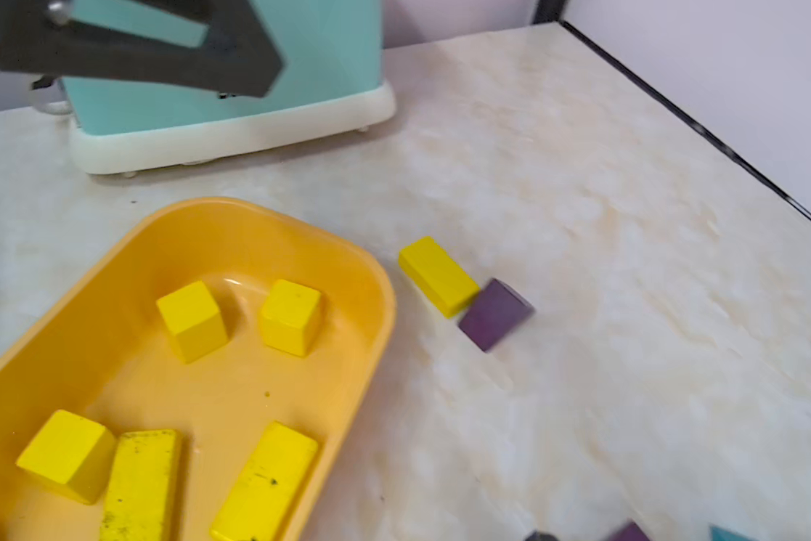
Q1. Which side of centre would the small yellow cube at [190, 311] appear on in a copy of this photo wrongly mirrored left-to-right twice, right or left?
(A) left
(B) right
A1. (A) left

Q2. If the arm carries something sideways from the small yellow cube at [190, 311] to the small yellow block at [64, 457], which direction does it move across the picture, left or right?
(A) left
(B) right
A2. (A) left

